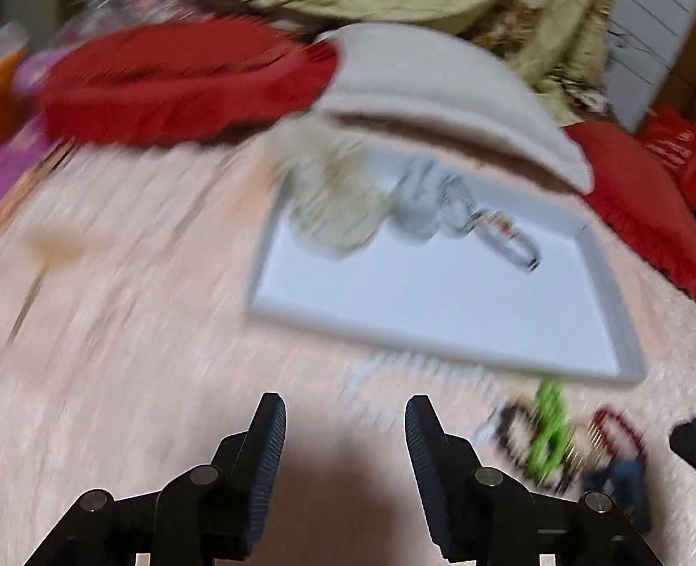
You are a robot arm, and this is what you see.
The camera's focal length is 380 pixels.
Can you tell how far the point at <329, 5> is from the camera in cm?
Answer:
Approx. 67.1 centimetres.
Estimate how far from the lens the point at <542, 342> is. Answer in cm.
Answer:
Approx. 28.1 centimetres.
The point at <600, 434> — depth in cm?
Answer:
Approx. 23.5 centimetres.
Along the viewing direction, how far away is the point at <613, 431> in cm?
Answer:
Approx. 24.0 centimetres.
Give the depth of the point at <331, 385> relative to the camera. Answer in cm.
Answer:
Approx. 22.3 centimetres.
Which is nearer in depth, the point at <145, 326> or the point at <369, 549>?
Answer:
The point at <369, 549>.
